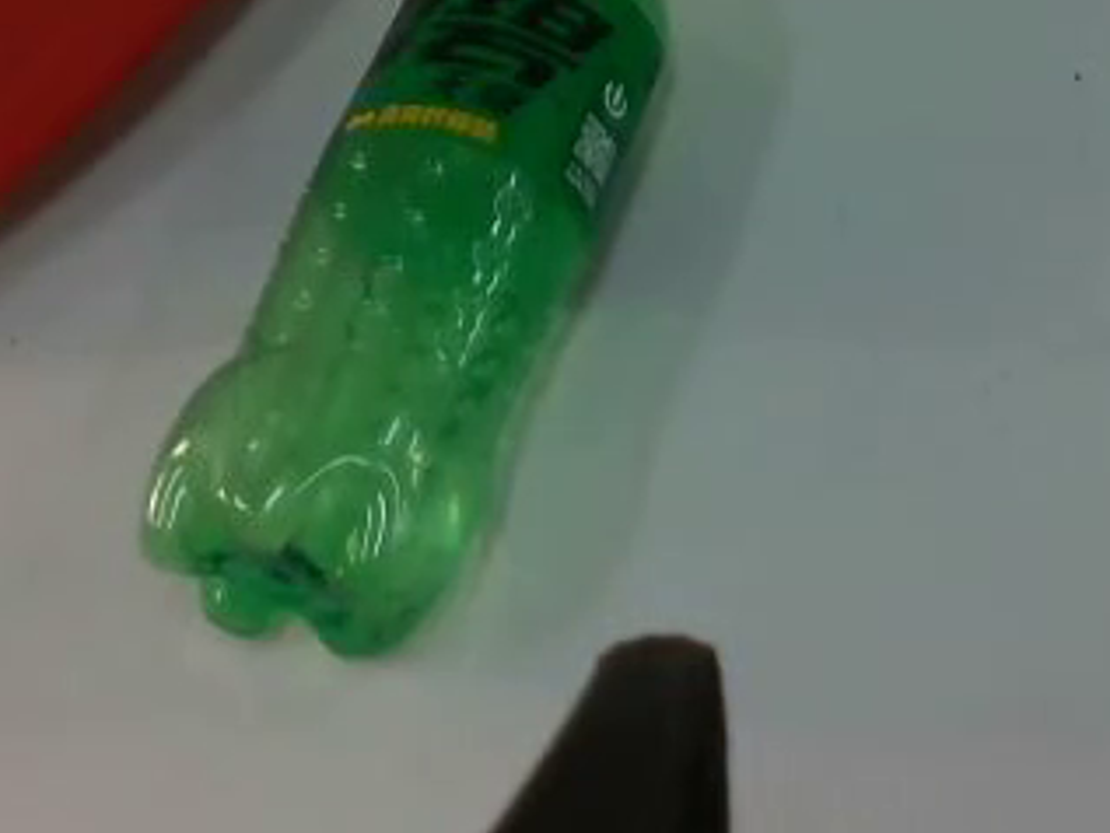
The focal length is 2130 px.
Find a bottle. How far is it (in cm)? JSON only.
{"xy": [327, 477], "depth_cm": 40.5}
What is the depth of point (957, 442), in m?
0.461
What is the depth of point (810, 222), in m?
0.503
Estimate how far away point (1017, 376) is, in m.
0.471
